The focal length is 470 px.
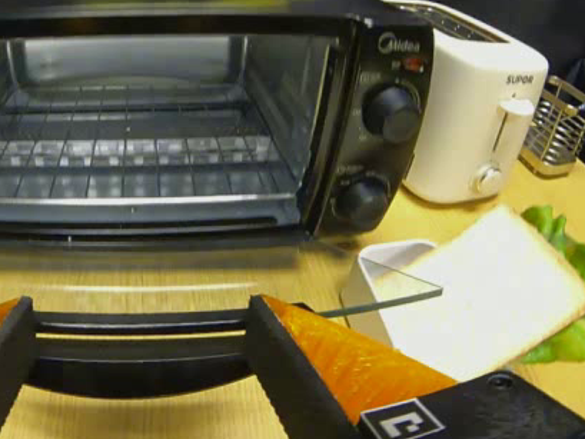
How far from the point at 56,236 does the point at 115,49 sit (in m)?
0.24

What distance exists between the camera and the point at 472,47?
12.47 inches

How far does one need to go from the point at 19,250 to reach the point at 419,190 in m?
0.32

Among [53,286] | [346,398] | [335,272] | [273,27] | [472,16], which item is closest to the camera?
[346,398]

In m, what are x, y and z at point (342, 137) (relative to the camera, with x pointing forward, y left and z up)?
(0.259, -0.030, 0.051)

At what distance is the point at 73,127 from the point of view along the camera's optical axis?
341 mm

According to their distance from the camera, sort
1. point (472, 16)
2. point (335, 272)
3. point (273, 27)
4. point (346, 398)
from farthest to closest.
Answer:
point (472, 16), point (335, 272), point (273, 27), point (346, 398)

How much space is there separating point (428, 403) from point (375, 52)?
0.20 m

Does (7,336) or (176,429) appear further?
(176,429)

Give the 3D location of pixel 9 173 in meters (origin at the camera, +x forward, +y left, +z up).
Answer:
(0.280, 0.201, 0.031)

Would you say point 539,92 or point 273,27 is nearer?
point 273,27

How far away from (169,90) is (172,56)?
39 millimetres

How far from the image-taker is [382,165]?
281 mm

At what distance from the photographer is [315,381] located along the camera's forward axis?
0.11m

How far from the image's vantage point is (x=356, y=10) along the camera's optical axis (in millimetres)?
220

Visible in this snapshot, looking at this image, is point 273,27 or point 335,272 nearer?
point 273,27

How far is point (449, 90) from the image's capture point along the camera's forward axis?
0.33 metres

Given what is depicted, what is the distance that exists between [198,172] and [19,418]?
0.23 metres

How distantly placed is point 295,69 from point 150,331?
0.22 m

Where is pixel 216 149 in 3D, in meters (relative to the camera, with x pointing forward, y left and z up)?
(0.351, 0.059, 0.062)

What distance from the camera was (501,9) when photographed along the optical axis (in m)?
0.67

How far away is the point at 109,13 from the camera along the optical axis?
0.17 m

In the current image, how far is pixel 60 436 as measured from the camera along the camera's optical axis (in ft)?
0.64
